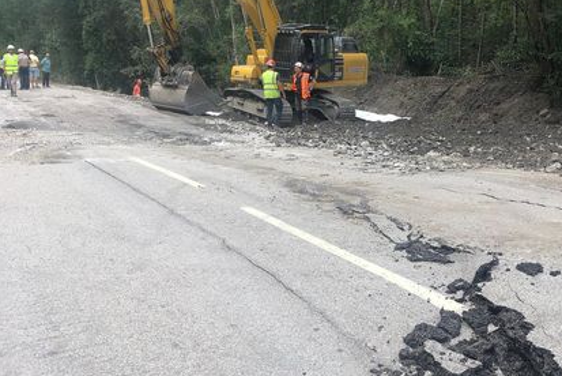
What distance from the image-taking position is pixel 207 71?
38.1 meters

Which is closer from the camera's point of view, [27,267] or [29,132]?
[27,267]

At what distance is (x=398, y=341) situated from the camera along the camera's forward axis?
173 inches

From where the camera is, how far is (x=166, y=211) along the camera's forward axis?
818 cm

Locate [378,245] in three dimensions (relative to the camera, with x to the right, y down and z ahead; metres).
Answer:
(0.98, 0.58, 6.54)

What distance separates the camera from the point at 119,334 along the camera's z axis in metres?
4.71

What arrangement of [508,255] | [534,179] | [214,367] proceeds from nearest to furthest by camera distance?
[214,367], [508,255], [534,179]

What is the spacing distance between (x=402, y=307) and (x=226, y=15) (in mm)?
34889

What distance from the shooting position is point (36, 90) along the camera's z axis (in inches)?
1176

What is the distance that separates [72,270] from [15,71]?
24.8m

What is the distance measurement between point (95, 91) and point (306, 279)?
87.3 feet

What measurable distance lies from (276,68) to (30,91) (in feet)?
46.8

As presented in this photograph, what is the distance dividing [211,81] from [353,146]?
968 inches

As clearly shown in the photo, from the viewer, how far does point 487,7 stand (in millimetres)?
22628

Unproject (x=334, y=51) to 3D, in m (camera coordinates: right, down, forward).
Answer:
(1.58, -4.05, 19.42)

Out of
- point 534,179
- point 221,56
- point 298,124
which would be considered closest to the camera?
point 534,179

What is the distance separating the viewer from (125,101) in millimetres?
24798

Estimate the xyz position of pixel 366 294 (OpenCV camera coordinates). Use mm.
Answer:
(690, 859, 5238)

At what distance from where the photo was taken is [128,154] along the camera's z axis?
13.0m

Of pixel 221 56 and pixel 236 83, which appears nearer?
pixel 236 83

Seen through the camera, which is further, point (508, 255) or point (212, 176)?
point (212, 176)

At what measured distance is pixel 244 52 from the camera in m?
34.4

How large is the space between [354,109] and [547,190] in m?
9.86
